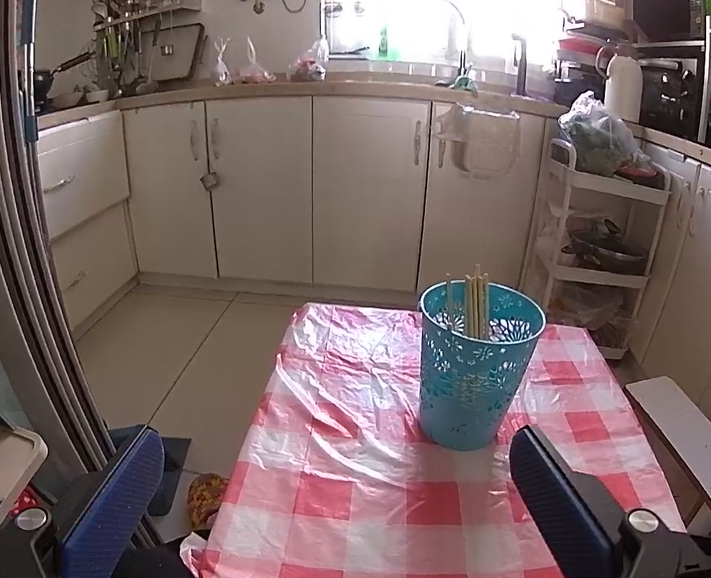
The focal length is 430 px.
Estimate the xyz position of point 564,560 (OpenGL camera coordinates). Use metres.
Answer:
(0.049, -0.062, -0.076)

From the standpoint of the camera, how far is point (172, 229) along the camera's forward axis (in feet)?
4.936

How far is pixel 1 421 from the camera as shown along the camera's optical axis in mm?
314

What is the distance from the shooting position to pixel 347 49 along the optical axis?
168.1 centimetres

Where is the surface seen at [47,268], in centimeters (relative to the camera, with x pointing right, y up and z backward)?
(-33.9, 2.7, -38.5)

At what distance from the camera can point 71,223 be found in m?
1.128

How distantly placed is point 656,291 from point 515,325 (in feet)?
3.185

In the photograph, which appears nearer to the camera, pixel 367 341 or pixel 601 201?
pixel 367 341

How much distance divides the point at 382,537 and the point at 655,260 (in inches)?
47.78

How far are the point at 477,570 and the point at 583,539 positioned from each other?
31.7cm

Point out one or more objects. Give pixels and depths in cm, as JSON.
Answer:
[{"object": "table", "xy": [386, 524], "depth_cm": 36.3}, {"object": "teal perforated basket", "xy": [476, 371], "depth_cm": 39.3}]

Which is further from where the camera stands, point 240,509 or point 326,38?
point 326,38

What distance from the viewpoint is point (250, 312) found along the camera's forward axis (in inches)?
59.39

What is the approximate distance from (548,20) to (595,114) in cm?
91.2

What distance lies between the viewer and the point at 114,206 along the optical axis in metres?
1.382

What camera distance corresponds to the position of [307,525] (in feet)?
1.166

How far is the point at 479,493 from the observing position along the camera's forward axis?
39.7 cm

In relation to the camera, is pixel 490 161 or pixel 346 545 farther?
pixel 490 161
